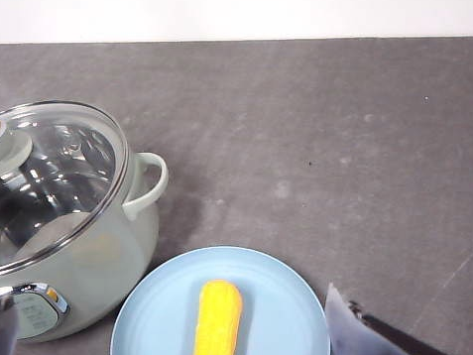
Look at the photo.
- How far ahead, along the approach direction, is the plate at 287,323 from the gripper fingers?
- 24.3 cm
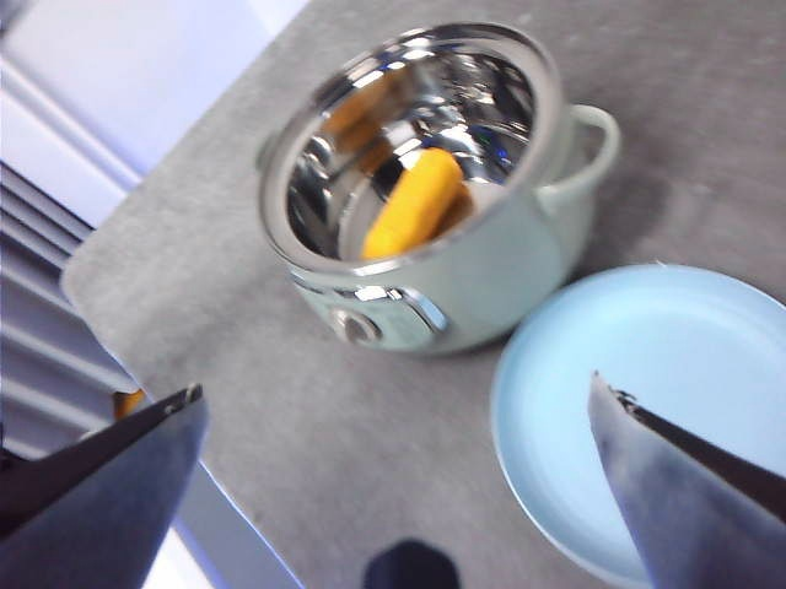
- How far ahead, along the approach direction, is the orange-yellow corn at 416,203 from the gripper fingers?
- 31.0 cm
